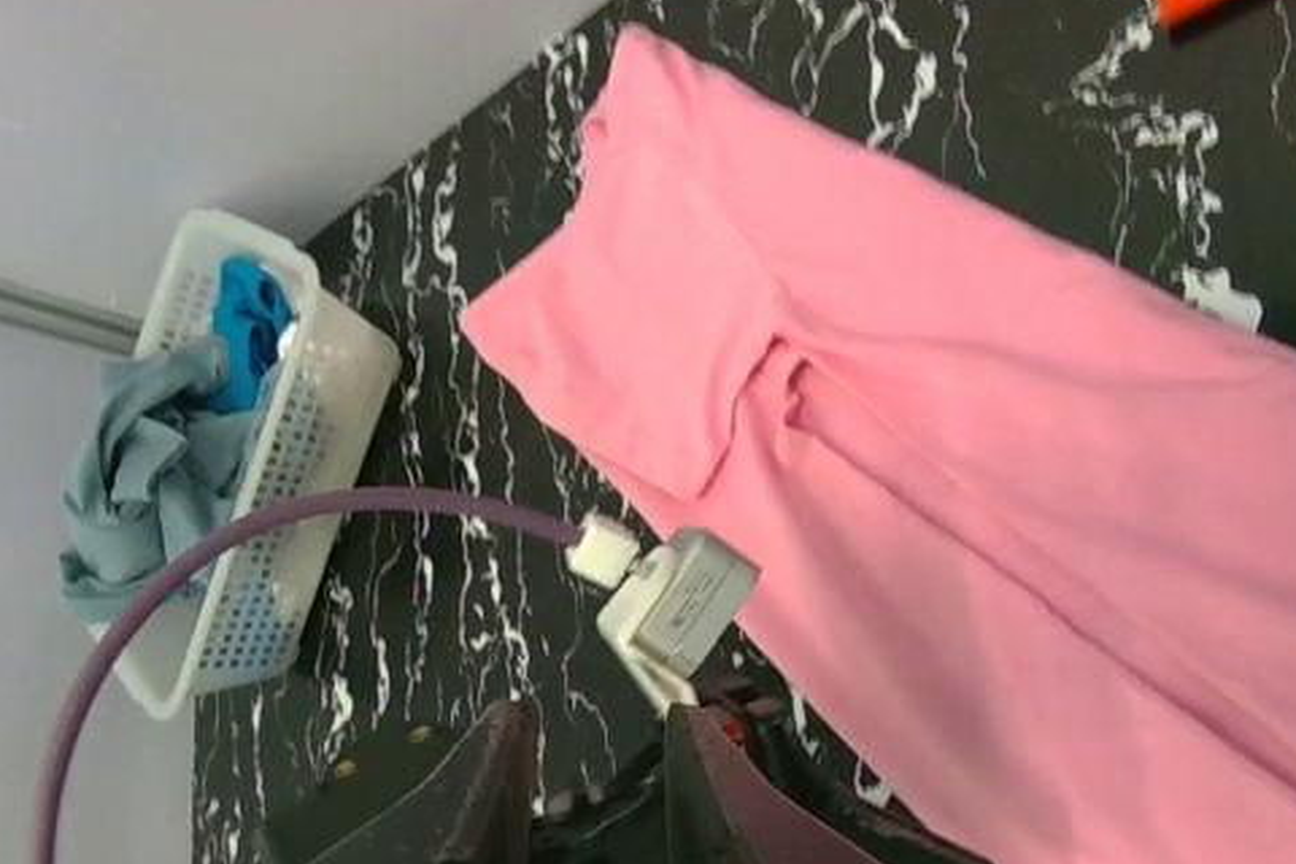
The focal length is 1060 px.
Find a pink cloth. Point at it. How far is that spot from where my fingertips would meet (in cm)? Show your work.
Where the fingertips would meet: at (594, 719), depth ≈ 14.9 cm
Pink cloth: at (1111, 562), depth ≈ 41.2 cm
Ahead = object depth - fingertip depth = 41.2 - 14.9 = 26.3 cm
Right of the fingertips ≈ 19.9 cm
Down from the fingertips ≈ -2.7 cm
Straight-line distance = √(ahead² + right² + down²) = √(26.3² + 19.9² + (-2.7)²) = 33.1 cm
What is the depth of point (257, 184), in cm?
83.8
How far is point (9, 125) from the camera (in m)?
0.75
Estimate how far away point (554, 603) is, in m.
0.64
